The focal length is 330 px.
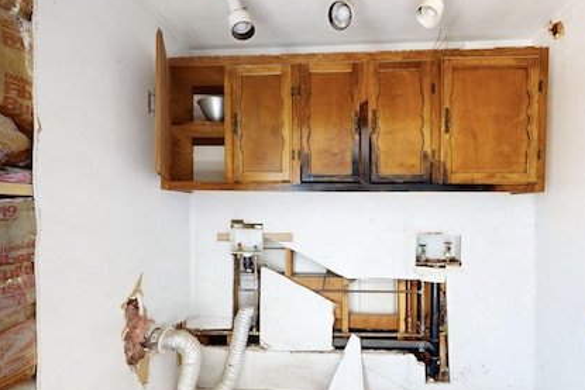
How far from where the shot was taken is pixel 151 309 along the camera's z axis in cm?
198

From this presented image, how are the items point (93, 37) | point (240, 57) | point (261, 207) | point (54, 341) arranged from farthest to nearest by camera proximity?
point (261, 207) → point (240, 57) → point (93, 37) → point (54, 341)

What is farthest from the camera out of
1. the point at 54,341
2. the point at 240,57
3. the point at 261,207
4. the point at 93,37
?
the point at 261,207

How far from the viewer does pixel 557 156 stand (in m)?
1.70

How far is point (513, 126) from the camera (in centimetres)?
170

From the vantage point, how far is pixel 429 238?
216cm

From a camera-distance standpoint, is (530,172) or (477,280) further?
(477,280)

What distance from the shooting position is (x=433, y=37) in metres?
2.10

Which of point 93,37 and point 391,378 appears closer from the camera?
point 93,37

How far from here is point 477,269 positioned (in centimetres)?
204

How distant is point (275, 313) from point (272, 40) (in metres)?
1.85

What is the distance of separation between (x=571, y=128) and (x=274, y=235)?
189cm

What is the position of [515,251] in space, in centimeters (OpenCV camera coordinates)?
(150, 38, 199)

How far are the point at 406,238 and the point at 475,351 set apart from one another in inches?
34.5

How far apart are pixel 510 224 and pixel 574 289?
565 mm

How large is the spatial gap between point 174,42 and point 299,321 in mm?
2031

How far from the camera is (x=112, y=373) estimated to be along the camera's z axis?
5.41 ft

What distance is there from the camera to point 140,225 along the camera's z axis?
191 centimetres

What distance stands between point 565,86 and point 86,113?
2.38 meters

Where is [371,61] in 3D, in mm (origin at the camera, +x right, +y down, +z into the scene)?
(463, -744, 1843)

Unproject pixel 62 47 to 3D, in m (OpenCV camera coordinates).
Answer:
(-0.88, -0.57, 1.47)

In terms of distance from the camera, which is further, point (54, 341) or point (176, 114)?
point (176, 114)

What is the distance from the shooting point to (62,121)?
4.77ft
